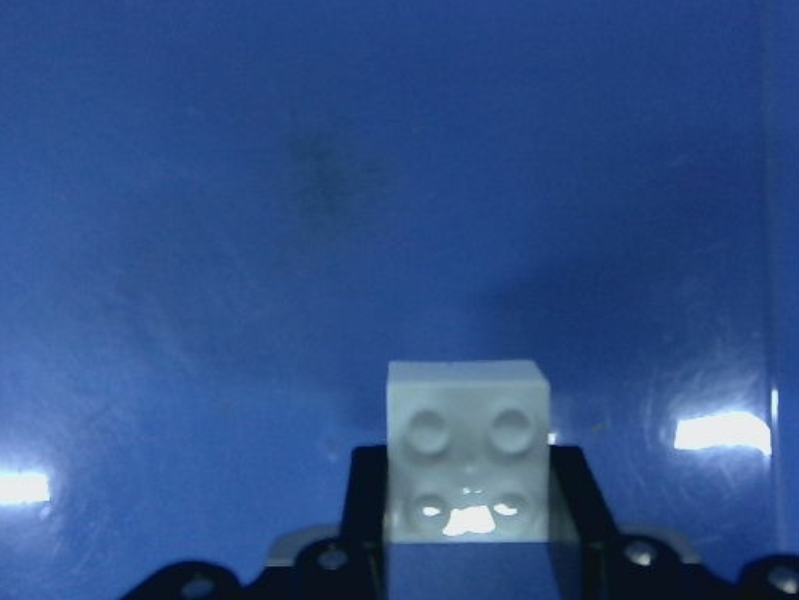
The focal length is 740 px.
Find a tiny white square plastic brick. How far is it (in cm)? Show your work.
Position in the image: (467, 423)
Endpoints: (467, 362), (467, 540)
Apparent span = 540 - 362 = 178 px
Actual span ~ 3.5 cm
Distance = focal length * actual span / apparent span = 740 * 3.5 / 178 = 14.6 cm
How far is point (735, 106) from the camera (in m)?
0.17
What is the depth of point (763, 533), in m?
0.18
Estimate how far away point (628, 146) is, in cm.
17.6
